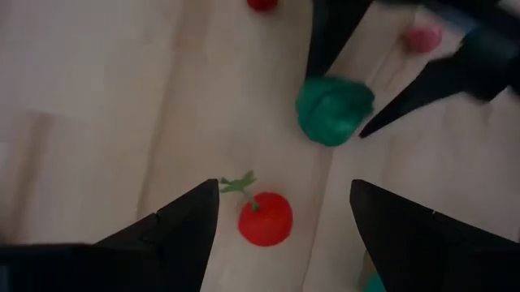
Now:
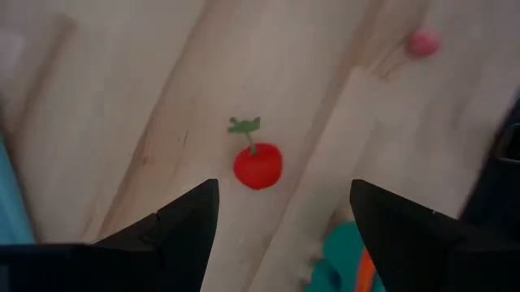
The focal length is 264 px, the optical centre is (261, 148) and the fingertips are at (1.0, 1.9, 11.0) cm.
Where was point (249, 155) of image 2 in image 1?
[251, 211]
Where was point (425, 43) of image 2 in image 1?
[425, 37]
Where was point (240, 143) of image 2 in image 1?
[239, 199]
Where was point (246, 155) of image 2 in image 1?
[248, 211]
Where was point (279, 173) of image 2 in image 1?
[289, 226]
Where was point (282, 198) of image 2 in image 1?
[302, 250]
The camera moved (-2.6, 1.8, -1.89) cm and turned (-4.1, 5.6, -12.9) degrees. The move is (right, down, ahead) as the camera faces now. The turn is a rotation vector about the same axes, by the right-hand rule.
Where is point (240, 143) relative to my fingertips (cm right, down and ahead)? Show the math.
Same point in image 1: (239, 199)
Lens distortion: small
Without the rotation = (239, 199) rotated by (4.1, -5.6, 12.9) degrees = (204, 171)
Parallax in x = 204 - 240 = -36 px
Pixels from centre = 204 - 261 = -57 px
Depth = (focal length * move right - pixels from centre * move ahead) / parallax = (264 * (-2.6) - (-57) * (-1.89)) / (-36) = (-686.4 - 107.73) / (-36) = -794.13 / (-36) = 22.1 cm
Right of the camera = (x - centre x) * depth / focal length = (240 - 261) * 22.1 / 264 = -1.8 cm
Down from the camera = (y - centre y) * depth / focal length = (143 - 148) * 22.1 / 264 = -0.4 cm
From the fingertips = (right, down, depth) - fingertips = (-1.8, -0.4, 22.1) - (1.0, 1.9, 11.0) = (-2.8, -2.3, 11.1) cm
Between the fingers? no
